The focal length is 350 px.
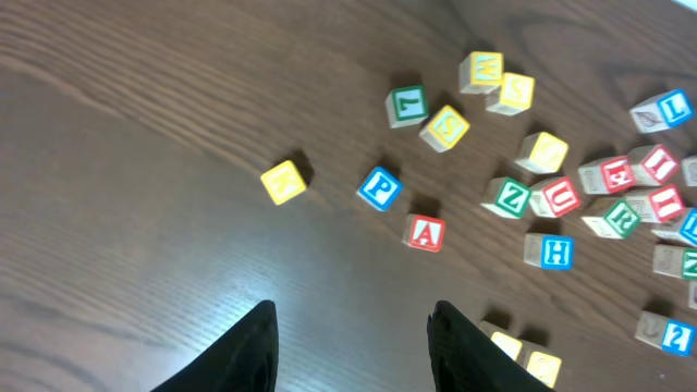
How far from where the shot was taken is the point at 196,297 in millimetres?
339

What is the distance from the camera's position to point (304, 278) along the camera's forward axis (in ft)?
1.133

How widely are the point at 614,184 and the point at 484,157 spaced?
12.3cm

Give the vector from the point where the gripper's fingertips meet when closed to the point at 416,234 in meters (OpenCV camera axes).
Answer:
(0.060, 0.001, 0.227)

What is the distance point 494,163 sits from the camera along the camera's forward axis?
0.358 meters

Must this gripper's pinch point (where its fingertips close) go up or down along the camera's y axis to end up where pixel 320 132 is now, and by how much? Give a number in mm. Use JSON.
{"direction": "up", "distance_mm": 96}

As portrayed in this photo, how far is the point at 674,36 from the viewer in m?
0.371

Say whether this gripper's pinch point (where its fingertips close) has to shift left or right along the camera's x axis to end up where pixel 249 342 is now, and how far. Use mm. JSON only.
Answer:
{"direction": "left", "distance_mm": 20}

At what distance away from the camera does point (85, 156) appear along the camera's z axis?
1.092 feet

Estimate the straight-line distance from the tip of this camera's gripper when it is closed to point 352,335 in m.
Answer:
0.273

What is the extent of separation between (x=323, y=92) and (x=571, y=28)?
26.6 centimetres

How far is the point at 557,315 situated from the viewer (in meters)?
0.361

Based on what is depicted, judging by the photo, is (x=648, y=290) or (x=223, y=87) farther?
(x=648, y=290)

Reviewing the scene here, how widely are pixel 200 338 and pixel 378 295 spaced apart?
0.176m

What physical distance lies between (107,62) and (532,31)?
1.386ft

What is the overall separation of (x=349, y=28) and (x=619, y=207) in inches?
12.33

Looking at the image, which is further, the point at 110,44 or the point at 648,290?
the point at 648,290

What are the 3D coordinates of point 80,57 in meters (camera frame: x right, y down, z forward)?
(-0.258, -0.133, 0.333)

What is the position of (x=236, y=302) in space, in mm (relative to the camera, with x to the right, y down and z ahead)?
(-110, 102, 341)

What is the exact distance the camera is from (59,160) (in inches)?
13.04

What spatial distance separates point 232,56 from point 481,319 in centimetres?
36.0

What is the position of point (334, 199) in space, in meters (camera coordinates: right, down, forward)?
(-0.016, 0.003, 0.348)

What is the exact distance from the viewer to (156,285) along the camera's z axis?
0.336 metres

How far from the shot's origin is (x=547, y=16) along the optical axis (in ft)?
1.189
